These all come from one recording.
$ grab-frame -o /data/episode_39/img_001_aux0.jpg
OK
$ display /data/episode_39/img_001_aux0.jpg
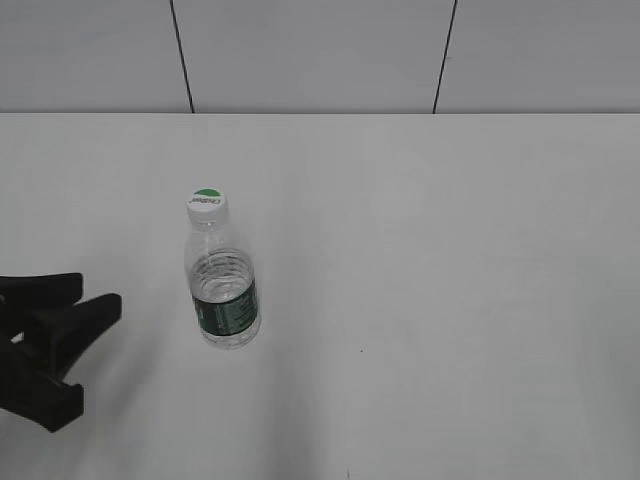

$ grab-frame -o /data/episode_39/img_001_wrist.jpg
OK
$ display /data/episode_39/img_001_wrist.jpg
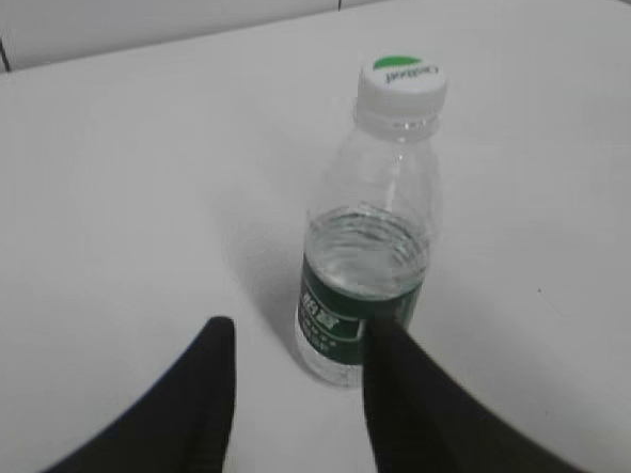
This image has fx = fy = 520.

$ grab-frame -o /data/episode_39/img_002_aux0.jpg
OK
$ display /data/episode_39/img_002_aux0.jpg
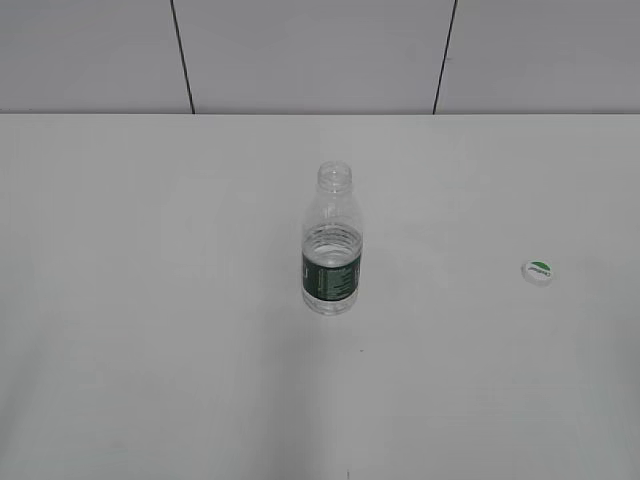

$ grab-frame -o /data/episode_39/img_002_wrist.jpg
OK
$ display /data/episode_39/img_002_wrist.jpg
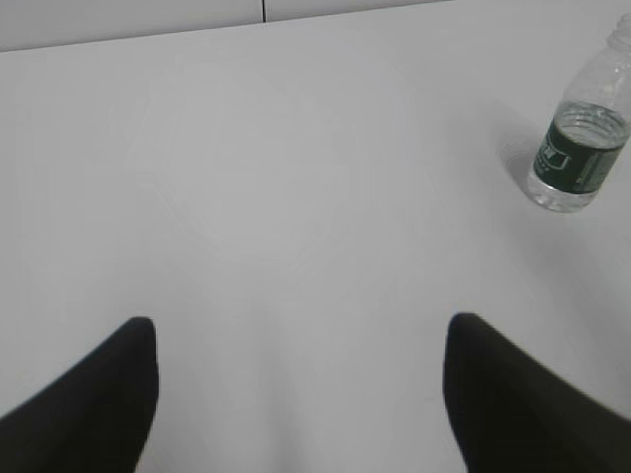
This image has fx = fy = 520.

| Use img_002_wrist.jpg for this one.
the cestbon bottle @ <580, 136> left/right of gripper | right |
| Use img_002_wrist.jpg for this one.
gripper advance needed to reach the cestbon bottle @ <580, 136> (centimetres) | 31.4 |
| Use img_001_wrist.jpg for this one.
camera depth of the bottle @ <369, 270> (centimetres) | 23.0 |
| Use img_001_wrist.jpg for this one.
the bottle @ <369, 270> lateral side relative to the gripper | right |
